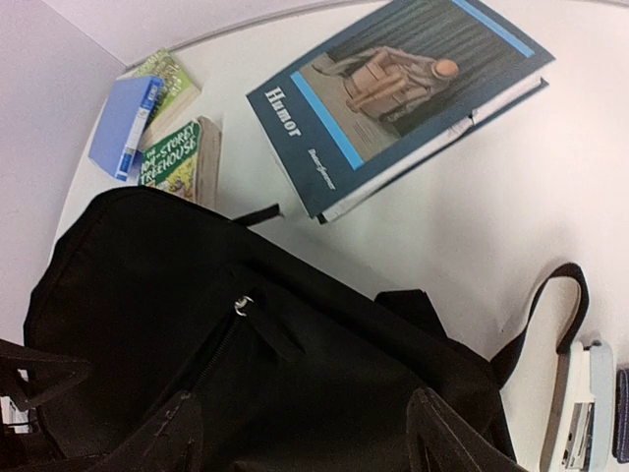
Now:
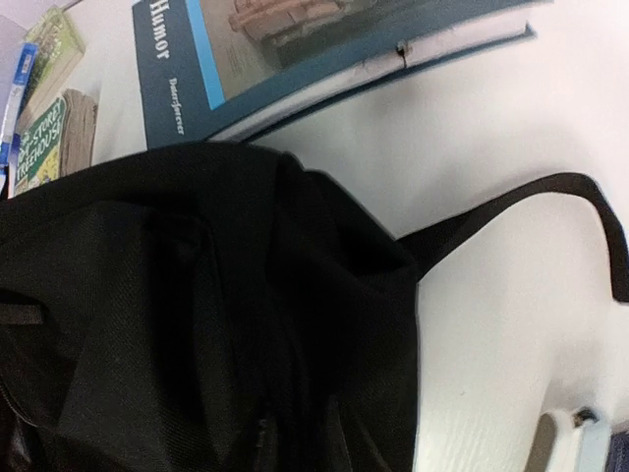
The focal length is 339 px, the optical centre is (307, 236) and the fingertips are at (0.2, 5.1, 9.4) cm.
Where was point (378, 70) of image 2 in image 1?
[460, 130]
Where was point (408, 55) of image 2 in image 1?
[475, 117]
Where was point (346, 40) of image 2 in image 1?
[437, 112]
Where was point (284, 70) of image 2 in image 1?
[402, 136]
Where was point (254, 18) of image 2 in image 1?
[367, 102]
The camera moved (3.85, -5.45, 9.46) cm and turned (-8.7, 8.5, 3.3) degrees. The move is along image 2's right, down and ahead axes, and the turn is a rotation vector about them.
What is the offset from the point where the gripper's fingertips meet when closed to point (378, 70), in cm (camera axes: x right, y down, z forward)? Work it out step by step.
Match in image 1: (460, 130)
Lens distortion: too large to triangulate
Depth by eye ≈ 17.2 cm
Right of the camera ≈ 4.0 cm
Down from the camera ≈ -9.3 cm
From the fingertips = (right, down, depth) - fingertips = (4.0, -9.3, 17.2) - (0.2, 5.1, 9.4) = (3.8, -14.4, 7.8) cm
Between the fingers? no
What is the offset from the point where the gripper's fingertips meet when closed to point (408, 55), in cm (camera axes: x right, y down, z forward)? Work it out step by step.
Match in image 1: (475, 117)
Lens distortion: too large to triangulate
Depth by eye ≈ 17.3 cm
Right of the camera ≈ 5.9 cm
Down from the camera ≈ -10.6 cm
From the fingertips = (right, down, depth) - fingertips = (5.9, -10.6, 17.3) - (0.2, 5.1, 9.4) = (5.7, -15.7, 7.9) cm
Between the fingers? no
